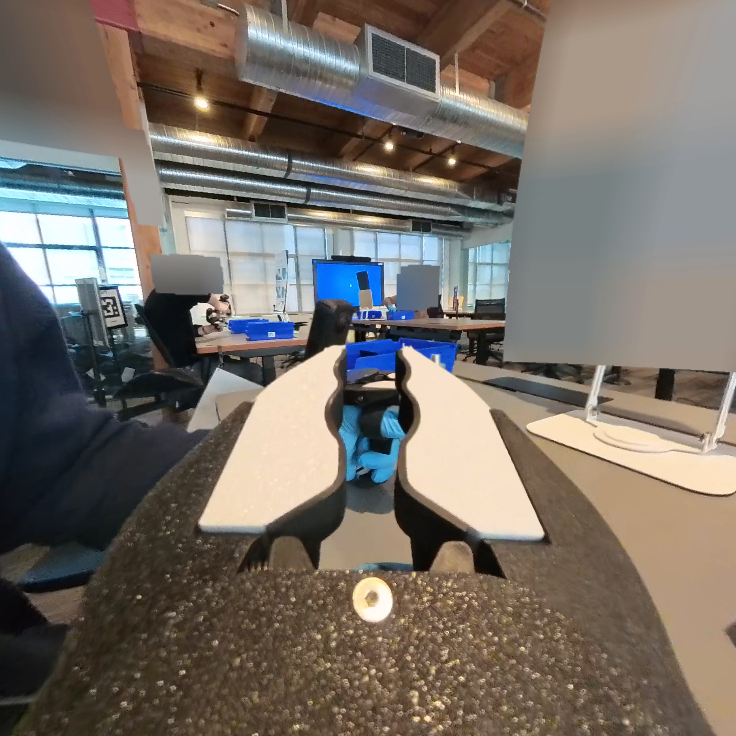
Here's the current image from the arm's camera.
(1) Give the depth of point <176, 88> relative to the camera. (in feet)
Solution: Maybe 11.5 feet.
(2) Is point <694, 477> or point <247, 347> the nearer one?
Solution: That's point <694, 477>.
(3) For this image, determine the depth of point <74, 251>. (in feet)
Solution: Roughly 15.0 feet.
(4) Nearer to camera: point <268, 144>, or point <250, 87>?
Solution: Should be point <250, 87>.
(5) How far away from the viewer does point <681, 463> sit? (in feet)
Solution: 1.3 feet.
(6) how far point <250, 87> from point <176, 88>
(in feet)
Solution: My estimate is 2.6 feet.
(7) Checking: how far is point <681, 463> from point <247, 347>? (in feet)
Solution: ~6.0 feet
